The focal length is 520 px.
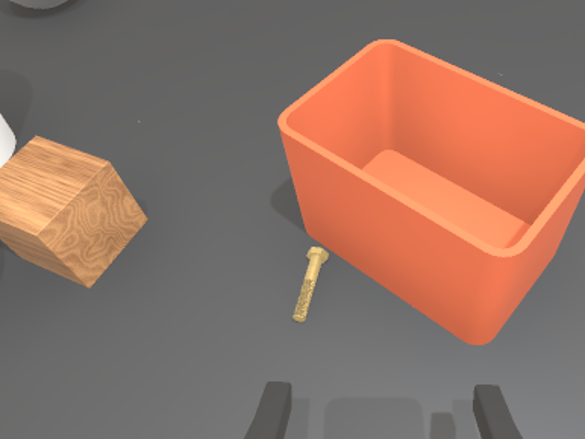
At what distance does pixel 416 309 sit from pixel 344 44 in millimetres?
179

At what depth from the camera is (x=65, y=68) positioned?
0.334 m

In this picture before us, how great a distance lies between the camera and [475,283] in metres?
0.154

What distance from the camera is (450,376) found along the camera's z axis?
0.181 metres

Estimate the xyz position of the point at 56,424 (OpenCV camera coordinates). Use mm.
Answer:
(-84, 74, 198)

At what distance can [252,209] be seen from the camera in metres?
0.244

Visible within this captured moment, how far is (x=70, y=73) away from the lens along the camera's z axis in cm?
33.1

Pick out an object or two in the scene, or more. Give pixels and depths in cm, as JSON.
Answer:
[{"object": "bin", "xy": [443, 165], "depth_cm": 22.7}, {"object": "cube", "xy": [59, 209], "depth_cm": 20.8}, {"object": "bolt", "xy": [309, 282], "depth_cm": 20.8}]

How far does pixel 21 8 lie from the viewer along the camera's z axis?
1.261 ft

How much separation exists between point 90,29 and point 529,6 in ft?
0.908

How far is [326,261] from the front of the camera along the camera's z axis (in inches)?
8.67

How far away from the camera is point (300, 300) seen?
0.670ft

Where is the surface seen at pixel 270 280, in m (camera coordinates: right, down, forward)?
(-0.009, 0.026, 0.219)
